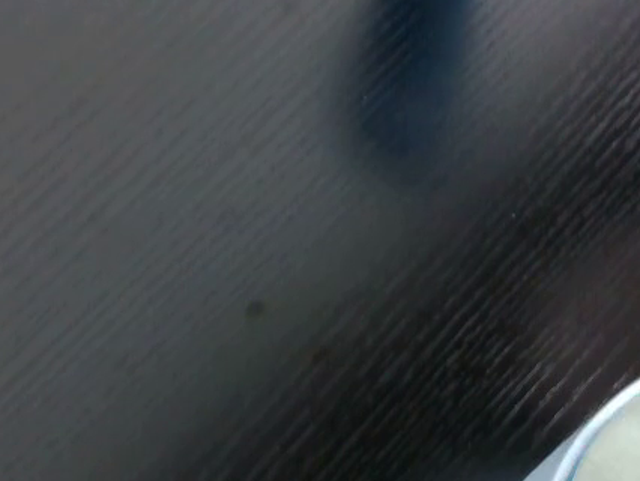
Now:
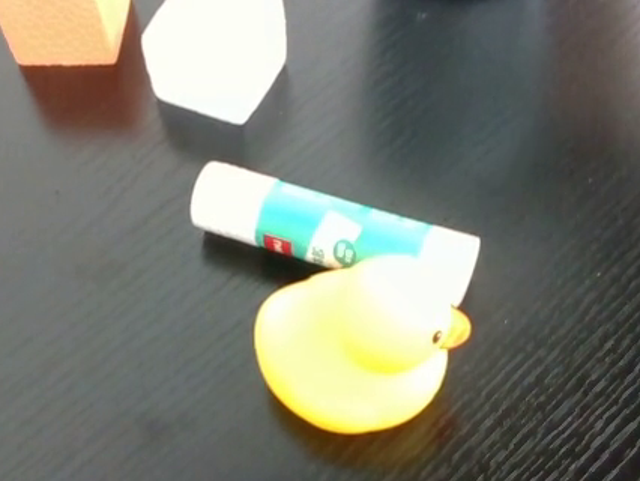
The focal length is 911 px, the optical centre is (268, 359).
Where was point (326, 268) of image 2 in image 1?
out of view
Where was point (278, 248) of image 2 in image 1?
out of view
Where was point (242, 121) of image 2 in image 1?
out of view
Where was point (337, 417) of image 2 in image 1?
out of view
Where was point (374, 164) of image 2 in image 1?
out of view
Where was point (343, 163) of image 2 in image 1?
out of view
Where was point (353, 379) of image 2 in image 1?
out of view
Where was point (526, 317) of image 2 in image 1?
out of view
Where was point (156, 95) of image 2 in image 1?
out of view
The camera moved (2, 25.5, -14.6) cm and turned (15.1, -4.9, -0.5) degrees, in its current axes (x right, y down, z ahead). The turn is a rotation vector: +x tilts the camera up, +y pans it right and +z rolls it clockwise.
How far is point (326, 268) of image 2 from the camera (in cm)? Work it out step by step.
Match in image 1: out of view, so can't triangulate
Depth ~ 26.2 cm
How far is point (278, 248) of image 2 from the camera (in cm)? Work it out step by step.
Match in image 1: out of view, so can't triangulate
Depth ~ 25.6 cm
